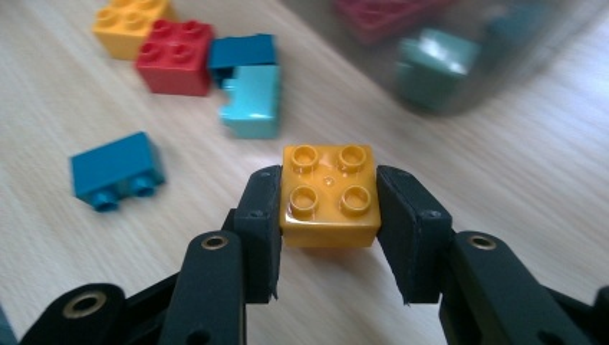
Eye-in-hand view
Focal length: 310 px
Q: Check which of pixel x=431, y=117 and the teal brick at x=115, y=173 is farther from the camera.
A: pixel x=431, y=117
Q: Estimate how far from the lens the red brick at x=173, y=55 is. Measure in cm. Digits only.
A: 14.2
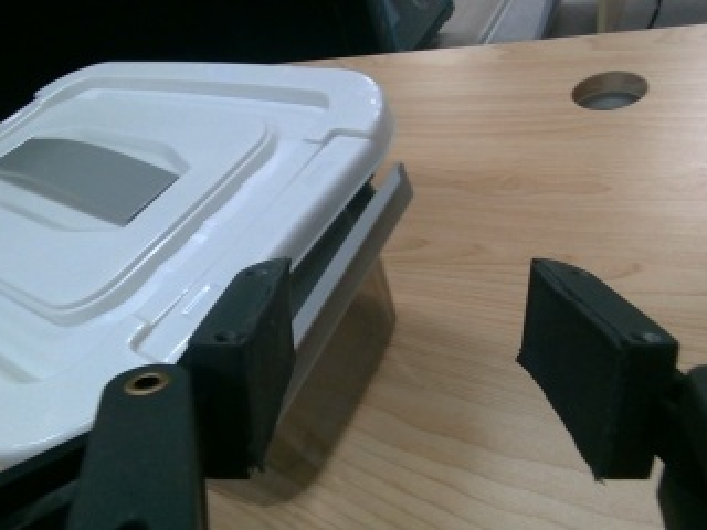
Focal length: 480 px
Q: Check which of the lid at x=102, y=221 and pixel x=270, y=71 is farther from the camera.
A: pixel x=270, y=71
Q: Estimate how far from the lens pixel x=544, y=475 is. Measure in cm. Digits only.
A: 19.1
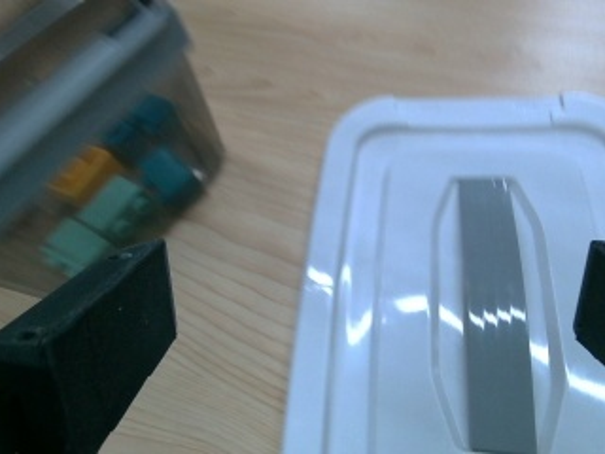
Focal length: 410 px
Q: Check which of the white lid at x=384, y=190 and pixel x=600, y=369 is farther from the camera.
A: white lid at x=384, y=190
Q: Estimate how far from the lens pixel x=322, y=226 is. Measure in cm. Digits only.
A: 21.2
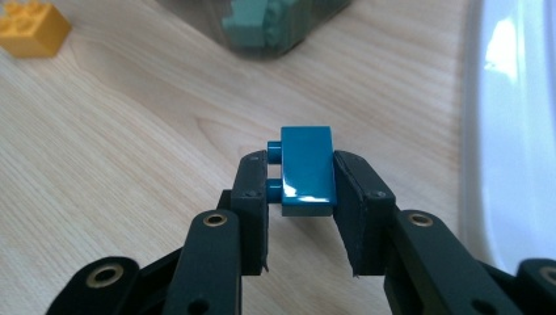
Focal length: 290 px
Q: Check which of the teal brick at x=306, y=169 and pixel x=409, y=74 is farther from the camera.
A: pixel x=409, y=74
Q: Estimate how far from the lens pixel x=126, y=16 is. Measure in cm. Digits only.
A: 20.7
